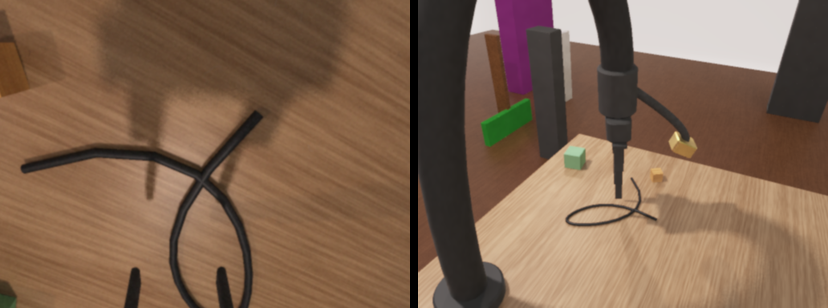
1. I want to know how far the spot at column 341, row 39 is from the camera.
12.1 cm
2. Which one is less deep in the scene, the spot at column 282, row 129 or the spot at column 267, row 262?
the spot at column 282, row 129
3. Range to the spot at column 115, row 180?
14.3 cm
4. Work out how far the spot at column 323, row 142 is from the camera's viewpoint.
14.1 cm
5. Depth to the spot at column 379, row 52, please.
12.5 cm
